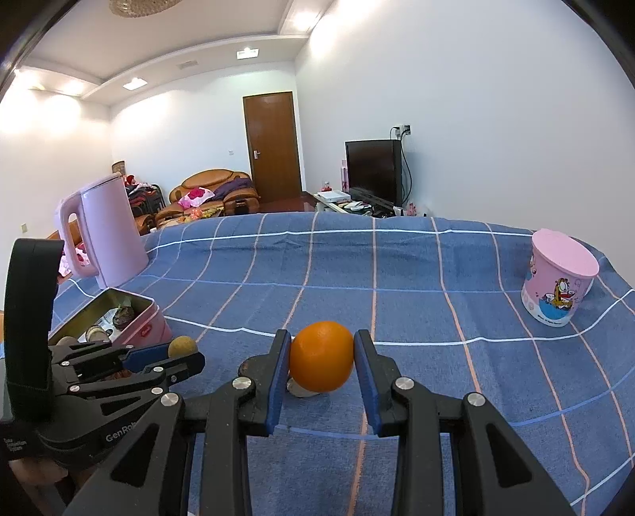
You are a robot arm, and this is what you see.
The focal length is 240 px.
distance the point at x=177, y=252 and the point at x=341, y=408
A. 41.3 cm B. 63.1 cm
A.
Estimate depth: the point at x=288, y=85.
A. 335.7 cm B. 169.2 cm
A.
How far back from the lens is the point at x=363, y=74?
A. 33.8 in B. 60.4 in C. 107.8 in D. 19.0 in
B.
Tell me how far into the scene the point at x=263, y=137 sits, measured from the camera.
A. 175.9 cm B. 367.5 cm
B.
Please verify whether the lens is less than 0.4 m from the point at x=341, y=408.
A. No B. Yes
B.
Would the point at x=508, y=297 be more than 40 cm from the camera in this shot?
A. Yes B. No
B.
